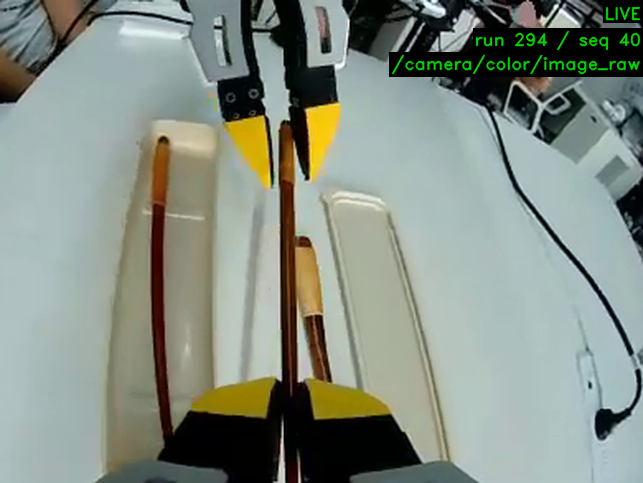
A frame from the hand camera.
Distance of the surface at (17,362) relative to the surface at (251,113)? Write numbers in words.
Eighteen centimetres
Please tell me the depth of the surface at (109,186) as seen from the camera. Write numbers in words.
Nineteen centimetres
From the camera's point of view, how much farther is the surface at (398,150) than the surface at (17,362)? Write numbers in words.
Twenty-two centimetres
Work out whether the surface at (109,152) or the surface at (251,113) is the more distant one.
The surface at (109,152)
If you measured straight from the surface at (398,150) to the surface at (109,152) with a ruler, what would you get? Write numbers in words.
Twenty-seven centimetres
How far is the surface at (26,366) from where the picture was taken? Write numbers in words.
Twelve centimetres
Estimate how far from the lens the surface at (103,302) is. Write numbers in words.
Sixteen centimetres
